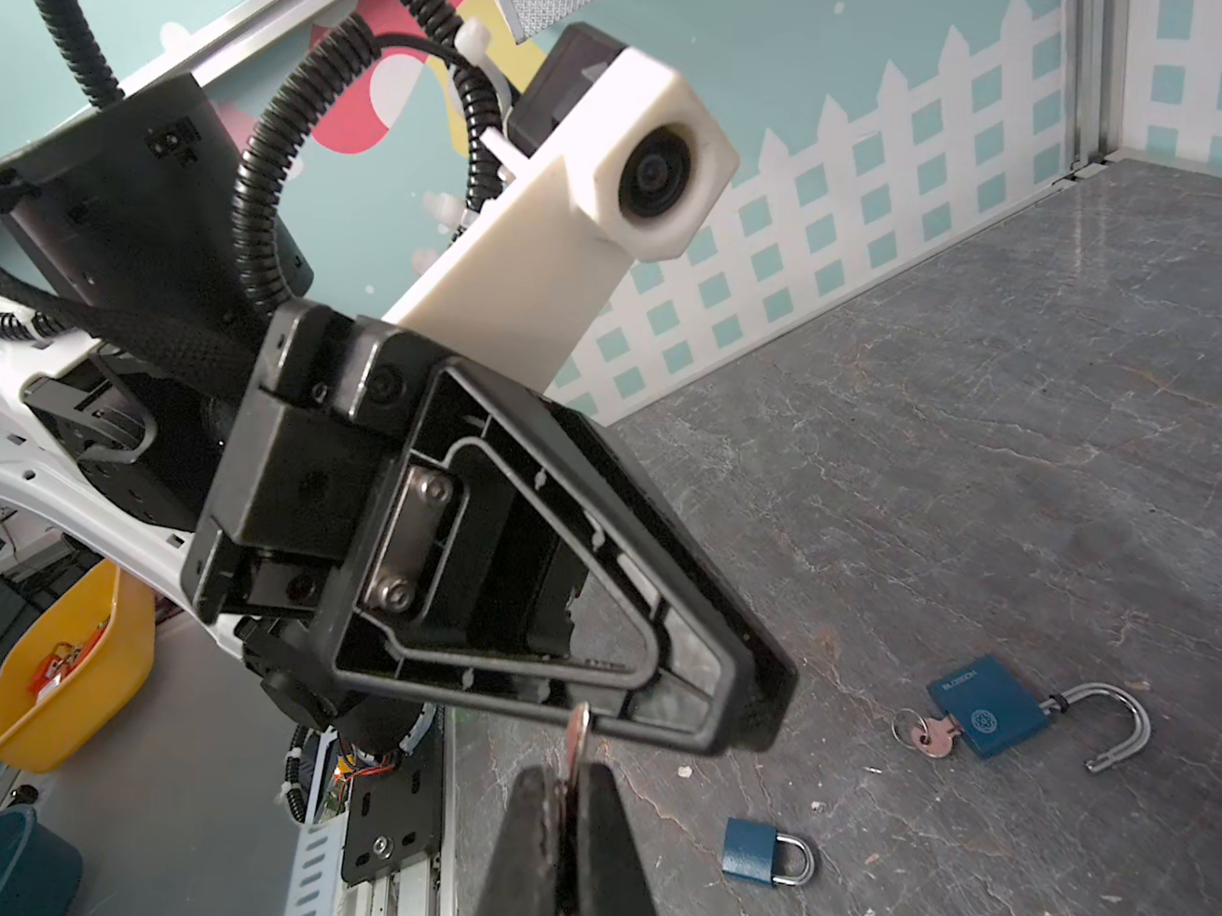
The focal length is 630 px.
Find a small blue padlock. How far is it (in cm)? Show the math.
Location: (753, 842)
Edges: (723, 844), (814, 867)
Size in pixels = sqrt((814 - 723)^2 + (867 - 844)^2) = 94 px
True size ≈ 4.4 cm
Distance from the camera = focal length * true size / size in pixels = 630 * 4.4 / 94 = 29.5 cm
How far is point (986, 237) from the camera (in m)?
0.586
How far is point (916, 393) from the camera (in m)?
0.487
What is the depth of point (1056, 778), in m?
0.285
